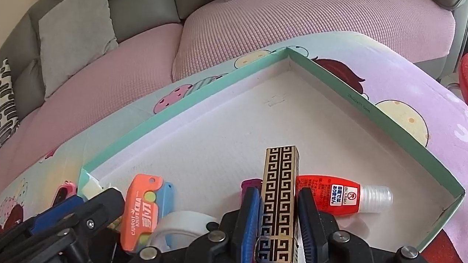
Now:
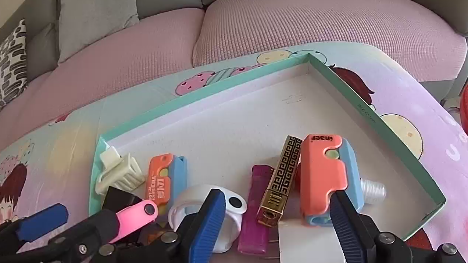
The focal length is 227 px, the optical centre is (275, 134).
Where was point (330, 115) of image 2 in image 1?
[318, 112]
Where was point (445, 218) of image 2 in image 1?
[465, 210]
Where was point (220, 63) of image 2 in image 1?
[198, 74]
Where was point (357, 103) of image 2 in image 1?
[348, 94]
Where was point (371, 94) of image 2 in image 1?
[362, 82]
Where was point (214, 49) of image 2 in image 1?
[193, 61]
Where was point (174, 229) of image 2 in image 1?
hidden
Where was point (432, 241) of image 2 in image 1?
[452, 239]
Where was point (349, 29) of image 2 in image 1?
[330, 19]
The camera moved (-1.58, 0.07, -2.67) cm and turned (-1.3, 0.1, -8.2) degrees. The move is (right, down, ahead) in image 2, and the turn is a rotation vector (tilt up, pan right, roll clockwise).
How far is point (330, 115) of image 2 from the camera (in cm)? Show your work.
Match in image 1: (318, 112)
Lens distortion: small
With the camera's turn undone = (318, 112) rotated by (1.3, -0.1, 8.2) degrees = (321, 113)
Disparity in x = 321 - 330 = -9 px, too small to triangulate
Estimated depth ≈ 24.0 cm
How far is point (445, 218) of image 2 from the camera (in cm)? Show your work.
Match in image 1: (465, 210)
Lens distortion: too large to triangulate
Estimated depth ≈ 14.8 cm
